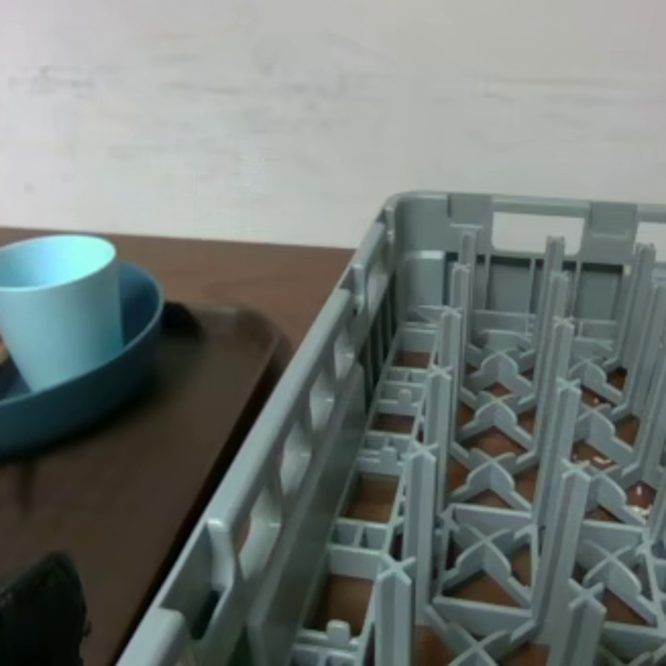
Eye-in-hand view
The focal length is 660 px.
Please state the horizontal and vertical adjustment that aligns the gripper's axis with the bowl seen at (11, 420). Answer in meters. left by 0.197, down by 0.096
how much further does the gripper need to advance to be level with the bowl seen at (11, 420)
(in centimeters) 22.3
